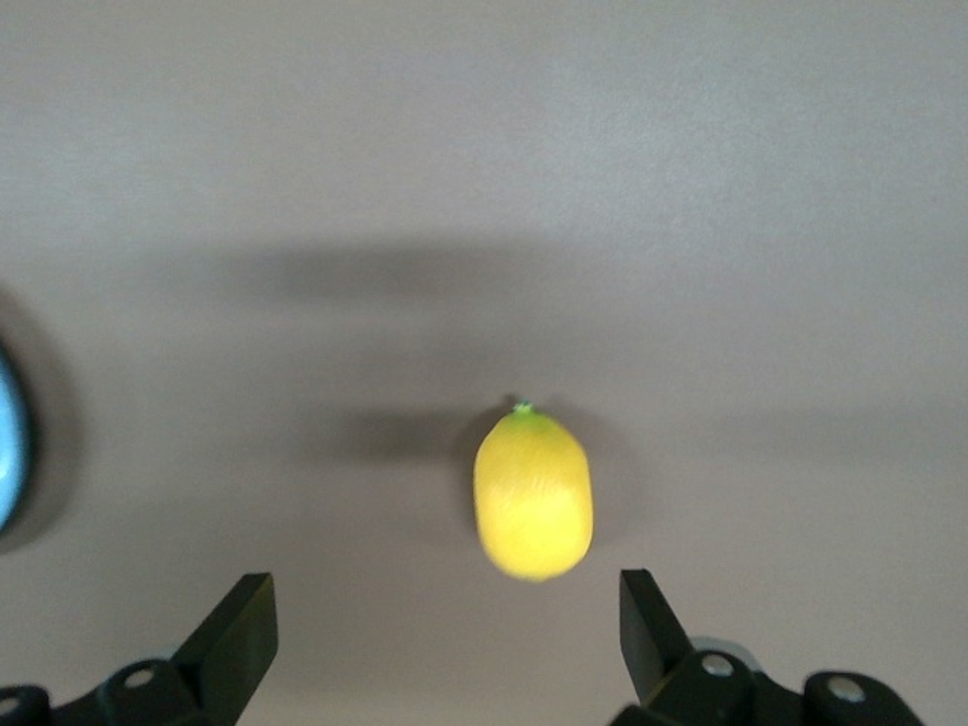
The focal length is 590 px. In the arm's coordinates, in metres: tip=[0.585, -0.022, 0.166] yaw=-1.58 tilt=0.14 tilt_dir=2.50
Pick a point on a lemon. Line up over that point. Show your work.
Lemon: at (533, 493)
Where the gripper would land: (489, 407)
Error right in the picture ~ 0.023 m
Error up in the picture ~ -0.024 m
Picture right, in the arm's axes = (cos(yaw), sin(yaw)) = (cos(-1.58), sin(-1.58)) = (-0.009, -1.000)
Picture up, in the arm's axes = (-sin(yaw), cos(yaw)) = (1.000, -0.009)
Move = error right * picture right + error up * picture up = 0.023 * (-0.009, -1.000) + (-0.024) * (1.000, -0.009) = (-0.024, -0.023) m
Target = tip + move = (0.585, -0.022) + (-0.024, -0.023) = (0.561, -0.045) m
Distance to move = sqrt((-0.024)**2 + (-0.023)**2) = 0.033 m
Already lined up (within 0.02 m)? 0.033 >= 0.02, so no
